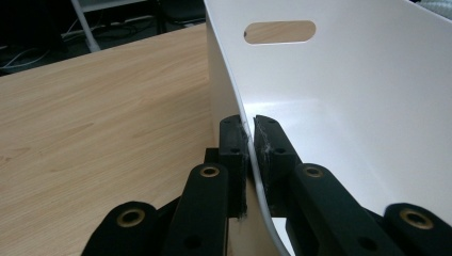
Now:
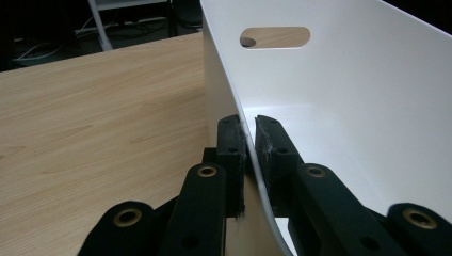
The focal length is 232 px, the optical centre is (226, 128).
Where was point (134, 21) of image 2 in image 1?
[121, 22]
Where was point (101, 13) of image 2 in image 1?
[87, 15]
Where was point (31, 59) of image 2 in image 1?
[18, 66]
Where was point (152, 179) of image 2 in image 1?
[158, 169]
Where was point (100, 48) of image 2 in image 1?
[88, 50]
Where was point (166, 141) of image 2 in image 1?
[168, 133]
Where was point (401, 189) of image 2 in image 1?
[392, 160]
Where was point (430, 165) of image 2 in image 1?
[417, 136]
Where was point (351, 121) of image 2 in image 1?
[342, 101]
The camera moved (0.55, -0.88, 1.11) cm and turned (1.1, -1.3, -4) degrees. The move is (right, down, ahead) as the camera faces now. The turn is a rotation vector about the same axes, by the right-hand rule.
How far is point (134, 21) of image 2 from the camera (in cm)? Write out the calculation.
In image 1: (121, 22)
Lens distortion: small
Without the rotation = (121, 22) rotated by (-1.1, 1.3, 4) degrees = (135, 22)
Shift in x = 135 − 134 = 1 px, too small to triangulate
Estimated depth ≈ 199.7 cm
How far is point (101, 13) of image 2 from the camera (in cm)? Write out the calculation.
In image 1: (87, 15)
Lens distortion: small
Without the rotation = (87, 15) rotated by (-1.1, 1.3, 4) degrees = (103, 13)
Shift in x = 103 − 101 = 2 px, too small to triangulate
Estimated depth ≈ 180.5 cm
